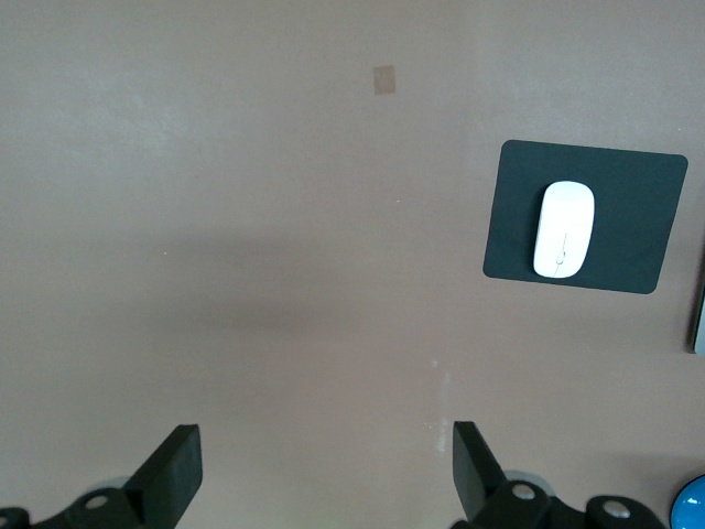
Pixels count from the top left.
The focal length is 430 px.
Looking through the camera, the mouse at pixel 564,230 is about 18.9 inches away.
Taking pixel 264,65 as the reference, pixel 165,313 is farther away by 3.1 inches.
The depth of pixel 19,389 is 24.1 inches.
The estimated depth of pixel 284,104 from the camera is 19.5 inches.
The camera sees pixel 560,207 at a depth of 18.7 inches.
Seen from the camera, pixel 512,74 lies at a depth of 18.4 inches.
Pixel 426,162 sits 19.5 inches from the camera.
